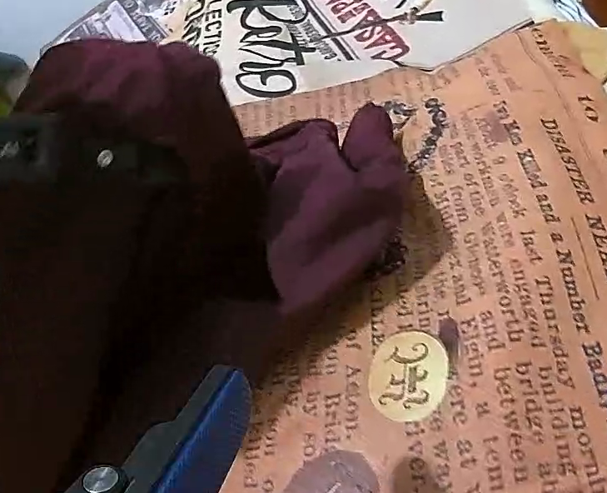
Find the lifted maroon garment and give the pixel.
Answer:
(110, 222)

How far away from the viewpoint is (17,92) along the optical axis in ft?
5.808

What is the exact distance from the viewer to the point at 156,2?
29.71 inches

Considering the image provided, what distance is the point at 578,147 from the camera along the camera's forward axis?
24.4 cm

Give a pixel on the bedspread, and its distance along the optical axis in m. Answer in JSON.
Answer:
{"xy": [526, 272], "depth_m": 0.198}

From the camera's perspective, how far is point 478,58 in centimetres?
33.0

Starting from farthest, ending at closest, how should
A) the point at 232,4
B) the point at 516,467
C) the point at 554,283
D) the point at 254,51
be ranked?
the point at 232,4, the point at 254,51, the point at 554,283, the point at 516,467

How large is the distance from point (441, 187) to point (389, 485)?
6.00 inches

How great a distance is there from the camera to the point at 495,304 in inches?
7.59

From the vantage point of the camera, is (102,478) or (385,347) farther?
(385,347)

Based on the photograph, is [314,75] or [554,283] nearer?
[554,283]

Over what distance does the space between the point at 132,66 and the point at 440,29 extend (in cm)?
38.1

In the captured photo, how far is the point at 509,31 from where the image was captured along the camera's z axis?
432mm

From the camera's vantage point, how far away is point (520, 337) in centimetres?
17.9

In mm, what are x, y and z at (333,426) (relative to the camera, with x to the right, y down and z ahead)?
(9, 67, 184)

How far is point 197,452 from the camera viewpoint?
90mm

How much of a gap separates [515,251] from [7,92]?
83.44 inches

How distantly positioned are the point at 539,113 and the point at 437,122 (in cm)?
6.3

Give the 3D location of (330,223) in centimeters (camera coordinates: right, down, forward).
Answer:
(1.2, -1.0, 22.6)
